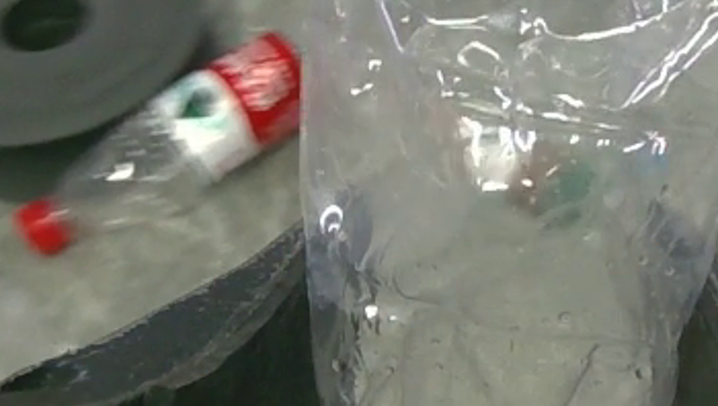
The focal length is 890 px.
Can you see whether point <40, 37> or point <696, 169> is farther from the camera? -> point <40, 37>
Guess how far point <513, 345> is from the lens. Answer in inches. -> around 3.9 inches
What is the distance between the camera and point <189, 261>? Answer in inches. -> around 22.9 inches
